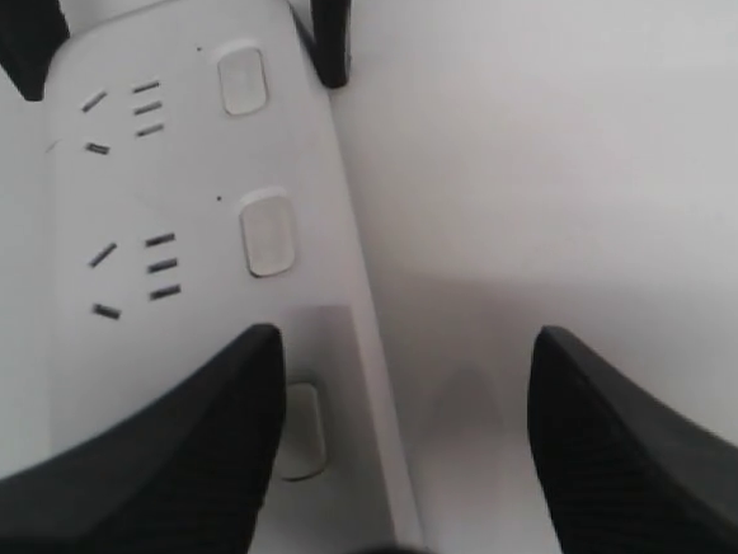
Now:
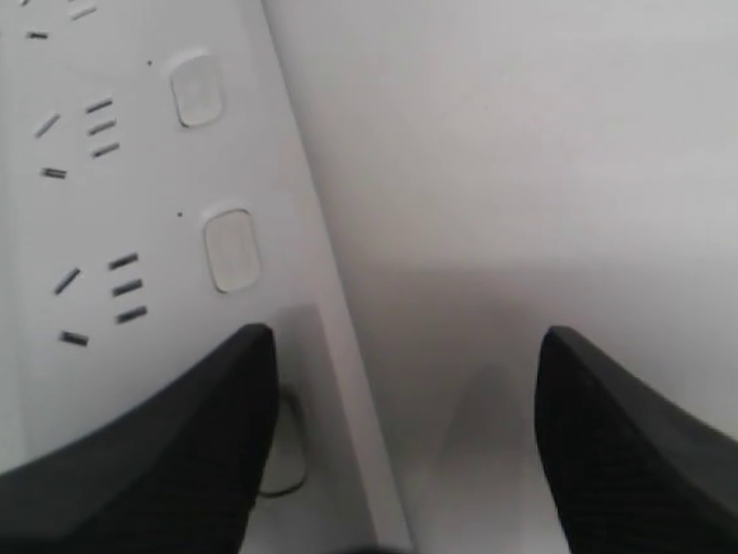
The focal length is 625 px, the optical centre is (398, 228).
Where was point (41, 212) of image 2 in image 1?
[91, 361]
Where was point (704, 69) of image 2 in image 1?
out of view
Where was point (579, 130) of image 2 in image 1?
[658, 309]
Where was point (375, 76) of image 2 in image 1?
[443, 223]
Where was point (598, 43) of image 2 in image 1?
[681, 216]
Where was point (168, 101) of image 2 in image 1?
[235, 252]
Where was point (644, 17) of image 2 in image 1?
[731, 193]
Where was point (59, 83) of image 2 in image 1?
[120, 217]
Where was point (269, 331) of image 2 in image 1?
on the gripper
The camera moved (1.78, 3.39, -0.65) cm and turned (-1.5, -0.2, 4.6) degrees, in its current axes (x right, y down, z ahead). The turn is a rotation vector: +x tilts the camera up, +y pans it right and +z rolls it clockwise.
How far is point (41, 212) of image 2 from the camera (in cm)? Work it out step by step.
In image 1: (91, 361)
Lens distortion: small
Without the rotation = (91, 361) rotated by (1.5, 0.2, -4.6) degrees = (106, 368)
Disparity in y = 368 - 212 = 156 px
Pixels from centre = 368 - 228 = 140 px
Depth = (focal length · move down - pixels from centre · move ahead) / disparity = (625 · 3.39 - 140 · (-0.65)) / 156 = (2118.75 - (-91)) / 156 = 2209.75 / 156 = 14.2 cm
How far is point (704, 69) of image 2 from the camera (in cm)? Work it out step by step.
In image 1: out of view, so can't triangulate
Depth ≈ 15.1 cm
